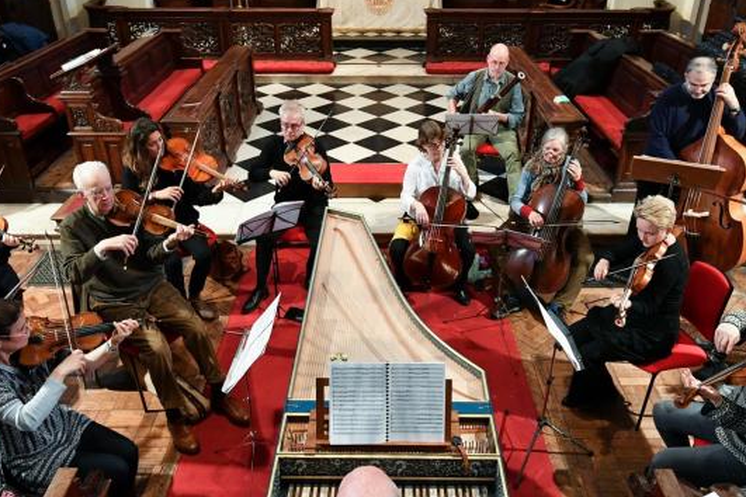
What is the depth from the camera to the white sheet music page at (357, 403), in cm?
236.7
